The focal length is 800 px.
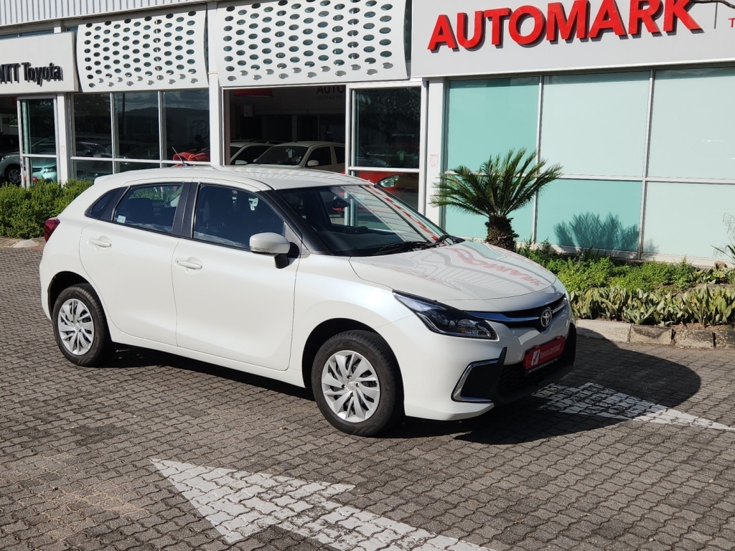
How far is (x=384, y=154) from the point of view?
14.4 meters

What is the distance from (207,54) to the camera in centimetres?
1670

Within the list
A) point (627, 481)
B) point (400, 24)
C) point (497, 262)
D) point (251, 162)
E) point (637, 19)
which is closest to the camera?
point (627, 481)

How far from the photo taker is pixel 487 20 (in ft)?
41.2

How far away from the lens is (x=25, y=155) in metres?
21.4

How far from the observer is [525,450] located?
5.08 metres

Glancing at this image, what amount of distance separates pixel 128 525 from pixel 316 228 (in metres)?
2.47

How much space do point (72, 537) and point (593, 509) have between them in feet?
8.69

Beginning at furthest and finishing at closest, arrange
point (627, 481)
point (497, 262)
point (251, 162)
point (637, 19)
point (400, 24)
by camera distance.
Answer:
point (251, 162) > point (400, 24) > point (637, 19) > point (497, 262) > point (627, 481)

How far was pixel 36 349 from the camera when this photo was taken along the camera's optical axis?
295 inches

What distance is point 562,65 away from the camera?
1203 centimetres

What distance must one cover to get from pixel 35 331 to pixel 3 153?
22381 millimetres

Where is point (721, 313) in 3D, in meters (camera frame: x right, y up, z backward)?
(3.56, -0.39, -8.07)

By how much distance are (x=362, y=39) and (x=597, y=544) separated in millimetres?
11743

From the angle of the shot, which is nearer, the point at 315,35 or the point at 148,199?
the point at 148,199

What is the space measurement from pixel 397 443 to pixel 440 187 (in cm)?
630

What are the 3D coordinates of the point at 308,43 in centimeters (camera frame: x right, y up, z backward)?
(-110, 433, -1496)

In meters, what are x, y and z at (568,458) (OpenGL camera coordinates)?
(1.24, -1.13, -4.95)

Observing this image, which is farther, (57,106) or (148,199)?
(57,106)

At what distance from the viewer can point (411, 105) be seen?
13.9 metres

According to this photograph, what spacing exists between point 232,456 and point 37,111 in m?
18.5

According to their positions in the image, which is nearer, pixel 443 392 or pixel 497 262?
pixel 443 392

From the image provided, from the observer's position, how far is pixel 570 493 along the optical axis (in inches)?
175
